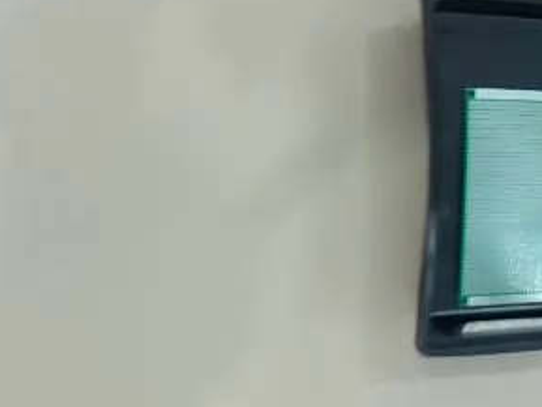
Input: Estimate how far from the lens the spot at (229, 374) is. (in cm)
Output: 36.2
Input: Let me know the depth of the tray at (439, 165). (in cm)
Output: 32.9
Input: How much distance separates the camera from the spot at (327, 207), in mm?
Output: 353
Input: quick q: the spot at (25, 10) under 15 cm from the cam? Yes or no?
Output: No.
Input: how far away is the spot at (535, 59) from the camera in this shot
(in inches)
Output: 13.8
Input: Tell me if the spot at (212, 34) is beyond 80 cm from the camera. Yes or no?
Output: No.
